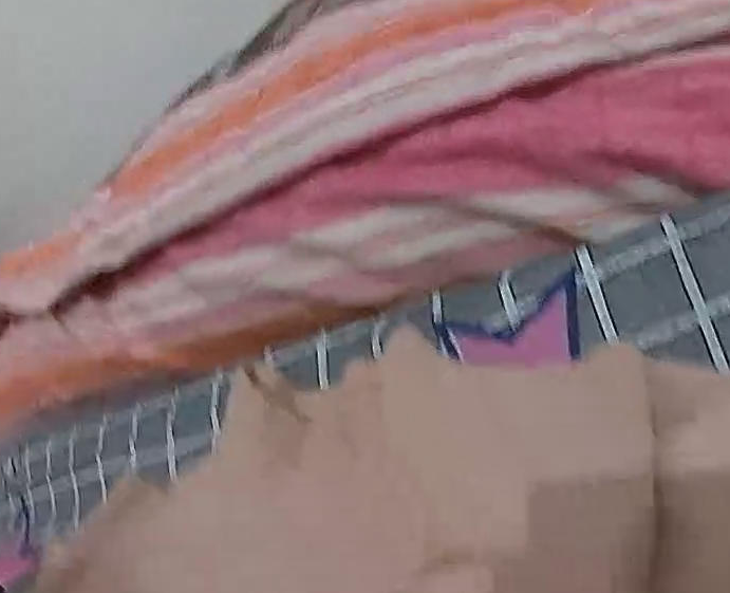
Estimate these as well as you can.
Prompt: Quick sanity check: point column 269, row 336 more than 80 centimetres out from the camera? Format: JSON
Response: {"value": false}

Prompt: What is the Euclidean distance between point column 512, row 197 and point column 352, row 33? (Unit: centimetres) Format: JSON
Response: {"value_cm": 17.0}

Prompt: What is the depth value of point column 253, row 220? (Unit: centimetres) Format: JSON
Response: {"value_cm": 41.4}

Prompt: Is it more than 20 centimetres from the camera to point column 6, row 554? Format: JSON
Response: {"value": true}

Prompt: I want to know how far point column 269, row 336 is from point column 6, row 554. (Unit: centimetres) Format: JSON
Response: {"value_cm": 33.1}

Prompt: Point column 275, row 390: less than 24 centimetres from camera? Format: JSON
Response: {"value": false}

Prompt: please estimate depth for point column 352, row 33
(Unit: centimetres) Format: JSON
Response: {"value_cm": 40.4}

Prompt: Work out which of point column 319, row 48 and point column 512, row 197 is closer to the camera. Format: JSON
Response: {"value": "point column 512, row 197"}

